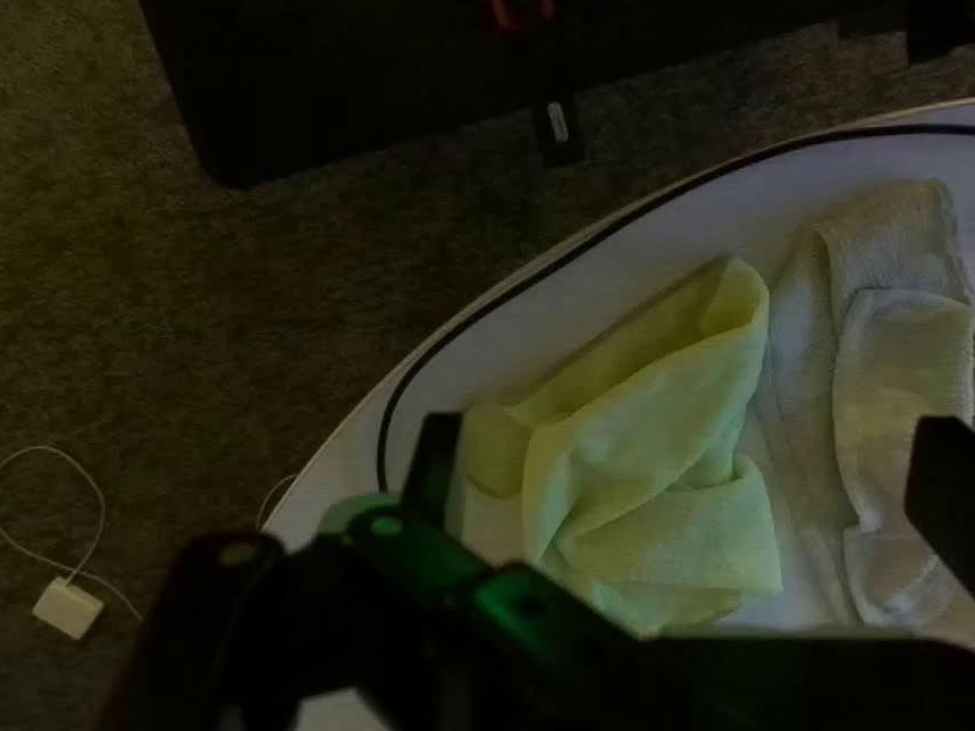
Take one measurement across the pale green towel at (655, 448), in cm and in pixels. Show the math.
Actual size ~ 21.7 cm
Edge pixels: (590, 344), (750, 599)
Size in the image = sqrt((750 - 590)**2 + (599 - 344)**2) = 301 px
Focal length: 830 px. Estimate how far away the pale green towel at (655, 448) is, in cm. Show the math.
Depth = focal length * actual size / size in the image = 830 * 21.7 / 301 = 59.8 cm
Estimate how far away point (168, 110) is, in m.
1.280
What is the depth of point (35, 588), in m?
1.506
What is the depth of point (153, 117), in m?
1.281
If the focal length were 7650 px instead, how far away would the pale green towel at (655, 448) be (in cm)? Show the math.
Depth = focal length * actual size / size in the image = 7650 * 21.7 / 301 = 551.5 cm
